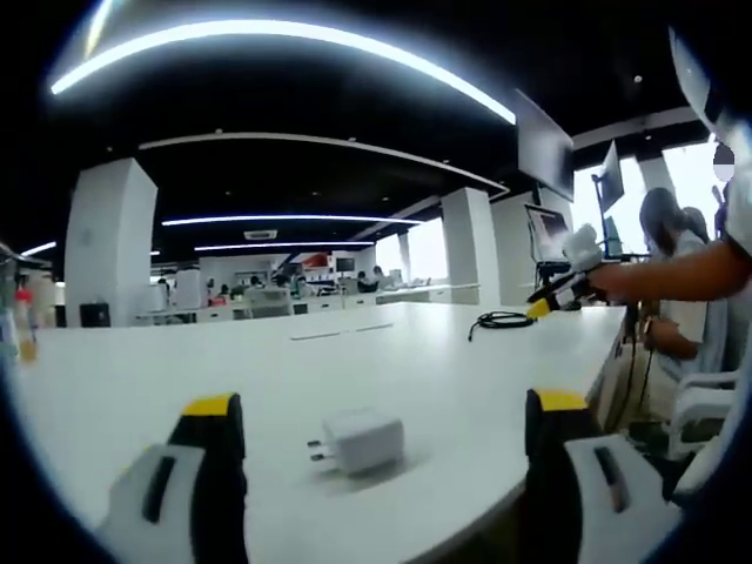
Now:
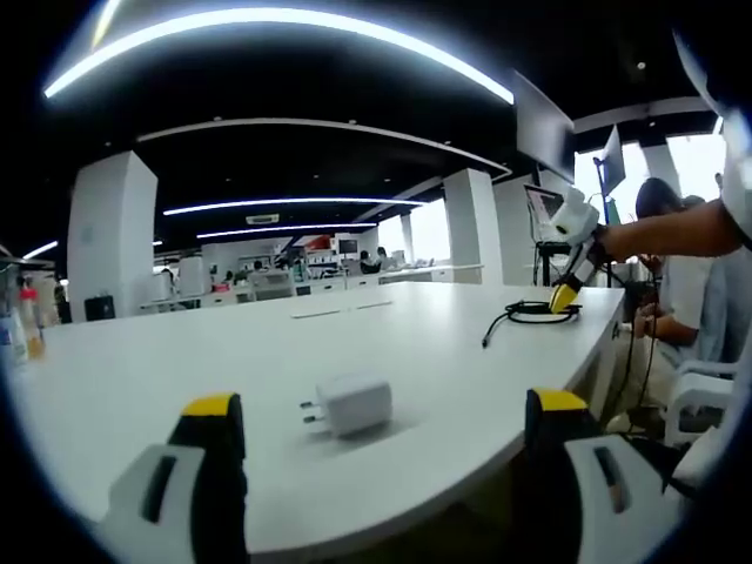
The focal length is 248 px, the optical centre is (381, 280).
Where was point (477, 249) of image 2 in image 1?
[475, 268]
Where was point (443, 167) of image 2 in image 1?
[441, 186]
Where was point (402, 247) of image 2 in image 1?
[399, 266]
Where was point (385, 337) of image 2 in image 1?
[388, 364]
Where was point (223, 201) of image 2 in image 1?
[222, 214]
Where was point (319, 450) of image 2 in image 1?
[327, 488]
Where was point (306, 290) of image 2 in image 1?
[303, 308]
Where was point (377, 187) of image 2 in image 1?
[376, 205]
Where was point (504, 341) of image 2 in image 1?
[509, 368]
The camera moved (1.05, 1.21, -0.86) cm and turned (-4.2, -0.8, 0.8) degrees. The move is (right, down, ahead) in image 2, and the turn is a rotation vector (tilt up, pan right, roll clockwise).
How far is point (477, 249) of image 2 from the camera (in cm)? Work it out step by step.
Same point in image 1: (475, 268)
Lens distortion: small
With the camera's turn undone = (475, 268) rotated by (4.2, 0.8, -0.8) degrees = (479, 248)
Shift in x = 479 - 477 = 2 px, too small to triangulate
Depth ≈ 429.2 cm
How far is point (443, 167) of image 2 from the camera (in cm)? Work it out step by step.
Same point in image 1: (441, 186)
Lens distortion: too large to triangulate
Depth ≈ 448.2 cm
